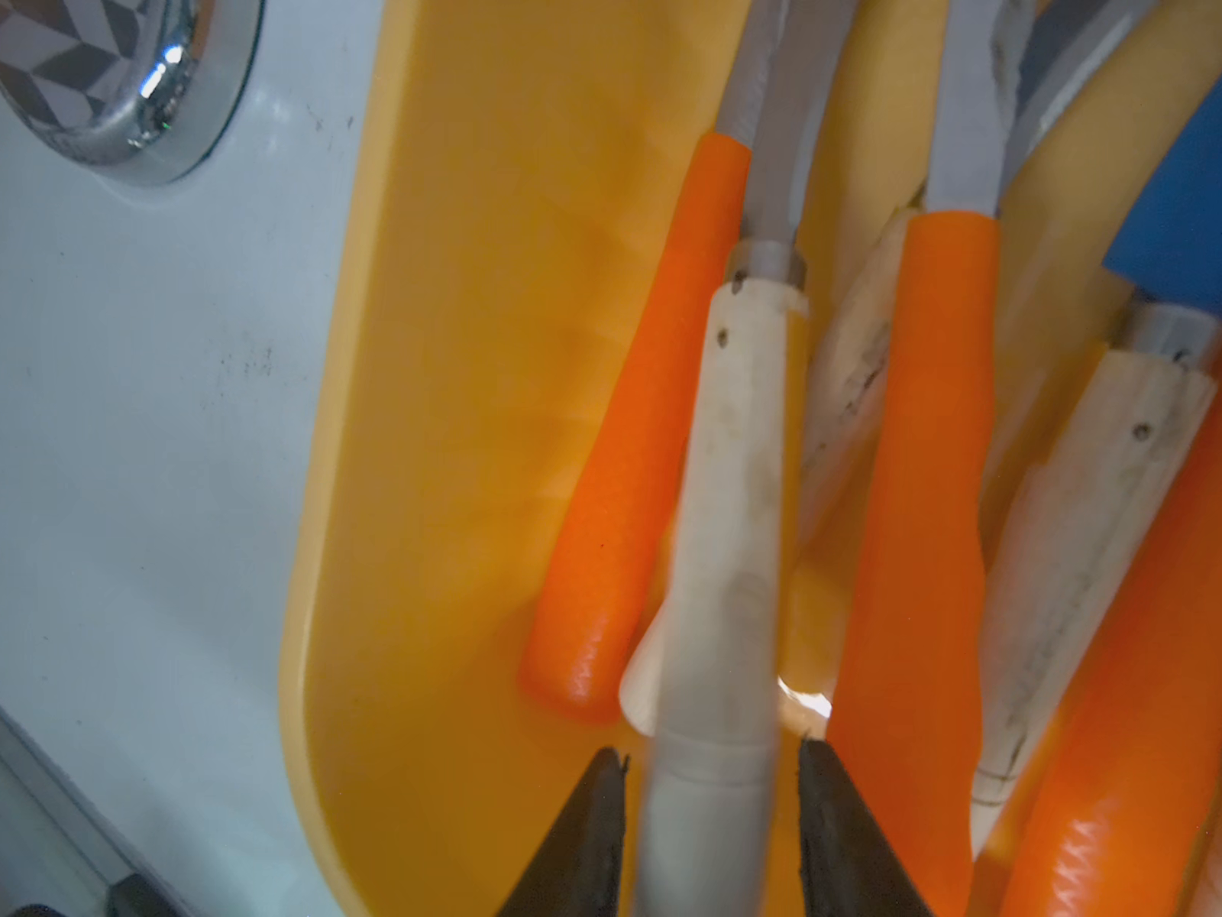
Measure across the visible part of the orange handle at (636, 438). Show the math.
Actual size ≈ 14.6 cm
Opposite edges: (563, 711), (719, 134)
Apparent size = √((719 - 563)² + (711 - 134)²) = 598 px
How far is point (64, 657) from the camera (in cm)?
28.1
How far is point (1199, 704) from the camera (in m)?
0.10
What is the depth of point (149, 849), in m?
0.27
